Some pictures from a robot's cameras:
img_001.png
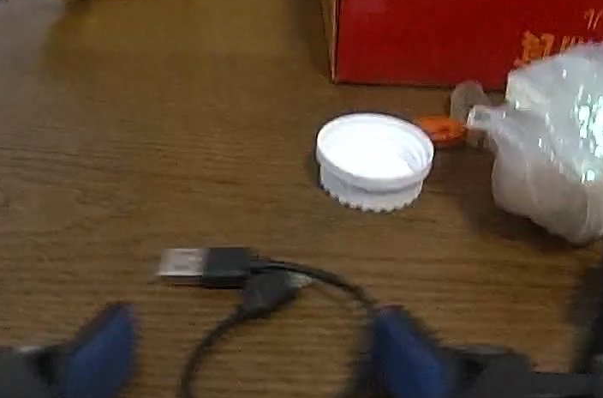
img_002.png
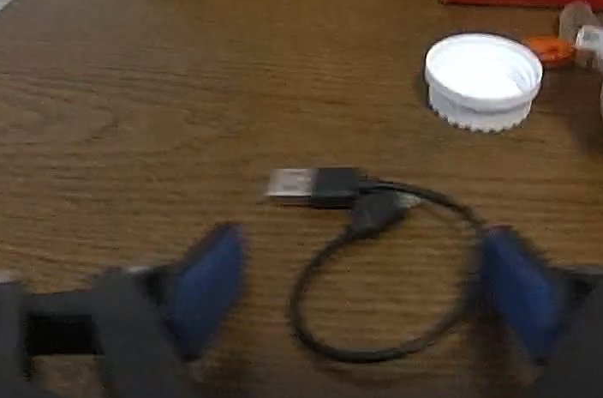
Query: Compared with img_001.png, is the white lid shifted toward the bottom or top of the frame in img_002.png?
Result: top
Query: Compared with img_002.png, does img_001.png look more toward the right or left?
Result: right
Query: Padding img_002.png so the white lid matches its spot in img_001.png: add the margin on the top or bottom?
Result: top
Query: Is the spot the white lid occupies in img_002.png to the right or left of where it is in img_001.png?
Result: right
